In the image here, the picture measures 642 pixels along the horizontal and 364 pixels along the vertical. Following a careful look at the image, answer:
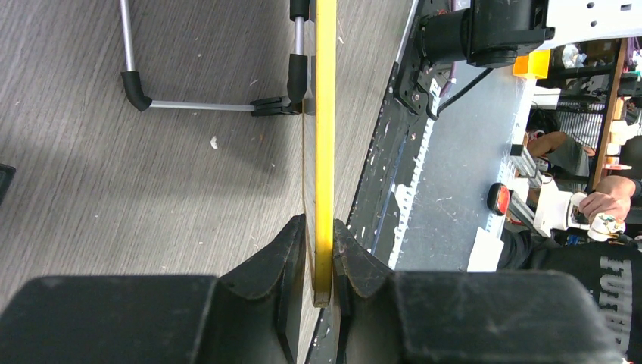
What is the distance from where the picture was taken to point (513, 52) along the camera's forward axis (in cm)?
36.0

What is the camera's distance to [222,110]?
269 millimetres

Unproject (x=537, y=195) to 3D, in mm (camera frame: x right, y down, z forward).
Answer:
(636, 33, 953)

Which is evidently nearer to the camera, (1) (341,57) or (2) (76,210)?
(2) (76,210)

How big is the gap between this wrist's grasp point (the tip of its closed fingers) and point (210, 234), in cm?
15.7

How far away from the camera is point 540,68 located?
767 millimetres

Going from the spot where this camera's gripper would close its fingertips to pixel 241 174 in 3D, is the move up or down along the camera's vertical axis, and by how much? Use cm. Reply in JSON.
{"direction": "up", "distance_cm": 2.6}

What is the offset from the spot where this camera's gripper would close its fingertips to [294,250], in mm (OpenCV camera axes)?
(-6, 3, -47)

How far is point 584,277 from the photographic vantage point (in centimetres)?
105.0

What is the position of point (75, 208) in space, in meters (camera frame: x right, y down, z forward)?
(-0.157, 0.016, 0.207)

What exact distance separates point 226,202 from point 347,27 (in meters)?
0.230

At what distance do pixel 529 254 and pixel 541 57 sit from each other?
0.644 m

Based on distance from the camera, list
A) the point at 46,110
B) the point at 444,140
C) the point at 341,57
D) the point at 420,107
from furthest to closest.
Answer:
1. the point at 444,140
2. the point at 420,107
3. the point at 341,57
4. the point at 46,110

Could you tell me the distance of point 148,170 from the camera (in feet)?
0.771

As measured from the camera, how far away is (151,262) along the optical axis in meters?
0.245

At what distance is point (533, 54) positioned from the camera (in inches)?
28.65

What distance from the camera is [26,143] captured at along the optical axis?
0.187 meters

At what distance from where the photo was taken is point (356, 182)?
1.314 ft

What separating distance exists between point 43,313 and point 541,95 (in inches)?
154.97

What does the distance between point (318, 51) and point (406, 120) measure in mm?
382

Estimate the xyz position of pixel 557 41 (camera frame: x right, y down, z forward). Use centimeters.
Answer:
(24.9, -15.0, 34.0)

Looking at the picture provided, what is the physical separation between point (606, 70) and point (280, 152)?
3.274m

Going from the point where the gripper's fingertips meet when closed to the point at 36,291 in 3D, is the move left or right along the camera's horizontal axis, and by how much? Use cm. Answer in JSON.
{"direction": "left", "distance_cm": 2.6}

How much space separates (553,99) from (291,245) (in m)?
3.929

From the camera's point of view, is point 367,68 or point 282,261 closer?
point 282,261

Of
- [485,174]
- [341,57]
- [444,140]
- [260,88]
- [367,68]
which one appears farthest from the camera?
[485,174]

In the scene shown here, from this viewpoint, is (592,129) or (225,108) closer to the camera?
(225,108)
